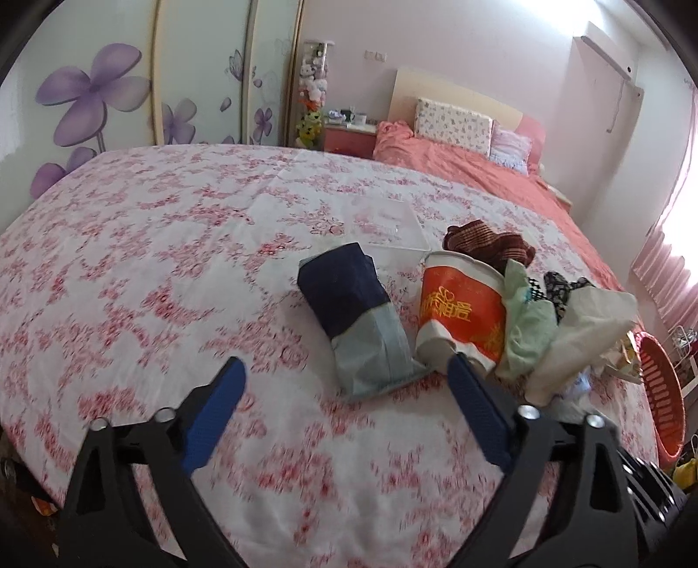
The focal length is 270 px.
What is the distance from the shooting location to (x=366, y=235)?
0.271 m

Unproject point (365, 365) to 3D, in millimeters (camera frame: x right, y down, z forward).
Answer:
(10, 43, 143)

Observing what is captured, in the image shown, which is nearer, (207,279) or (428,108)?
(207,279)

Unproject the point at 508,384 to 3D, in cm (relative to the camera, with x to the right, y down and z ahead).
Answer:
(11.8, 7.3, 16.3)

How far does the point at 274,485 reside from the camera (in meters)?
0.106

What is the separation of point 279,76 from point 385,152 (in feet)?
3.712

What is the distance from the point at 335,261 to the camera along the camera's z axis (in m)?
0.179

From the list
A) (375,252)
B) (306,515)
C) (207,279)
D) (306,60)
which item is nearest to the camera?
(306,515)

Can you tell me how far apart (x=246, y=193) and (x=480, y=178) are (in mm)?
1517

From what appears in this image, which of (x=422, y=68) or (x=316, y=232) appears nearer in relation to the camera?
(x=316, y=232)

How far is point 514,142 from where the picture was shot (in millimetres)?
1776

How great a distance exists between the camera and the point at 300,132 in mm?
2010

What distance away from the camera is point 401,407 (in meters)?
0.149

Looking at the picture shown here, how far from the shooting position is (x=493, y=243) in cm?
19.2

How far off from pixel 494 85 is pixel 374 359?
263.3 cm

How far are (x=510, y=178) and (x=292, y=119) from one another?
1872 mm

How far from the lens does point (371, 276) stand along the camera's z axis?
0.547 ft
